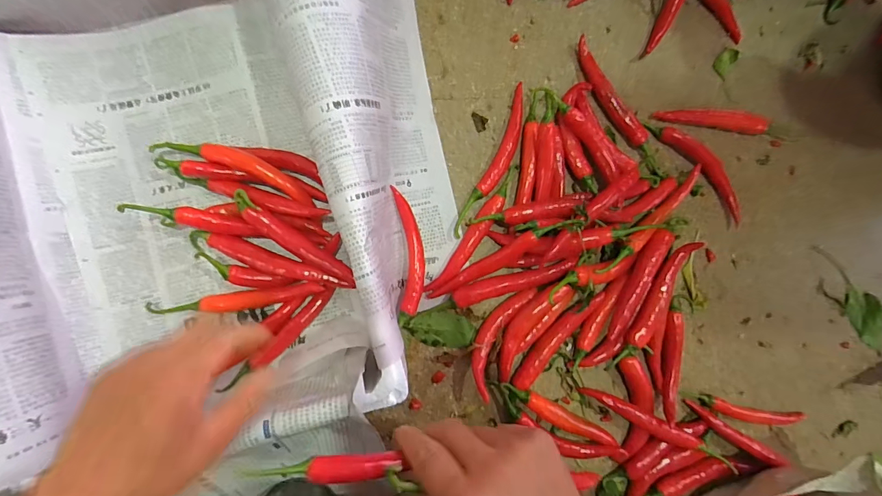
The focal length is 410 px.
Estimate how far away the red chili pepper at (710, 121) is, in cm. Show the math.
Edges: (657, 111), (769, 128)
Actual span ≈ 13.5 cm
Apparent span = sqrt((769 - 657)^2 + (128 - 111)^2) = 113 px
Depth = focal length * actual span / apparent span = 410 * 13.5 / 113 = 49.0 cm
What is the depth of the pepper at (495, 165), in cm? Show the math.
Edges: (522, 83), (456, 235)
Actual span ≈ 19.0 cm
Apparent span = sqrt((522 - 456)^2 + (235 - 83)^2) = 166 px
Depth = focal length * actual span / apparent span = 410 * 19.0 / 166 = 46.9 cm
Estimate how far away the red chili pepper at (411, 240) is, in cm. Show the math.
Edges: (402, 194), (412, 315)
Actual span ≈ 13.3 cm
Apparent span = sqrt((412 - 402)^2 + (315 - 194)^2) = 121 px
Depth = focal length * actual span / apparent span = 410 * 13.3 / 121 = 45.1 cm
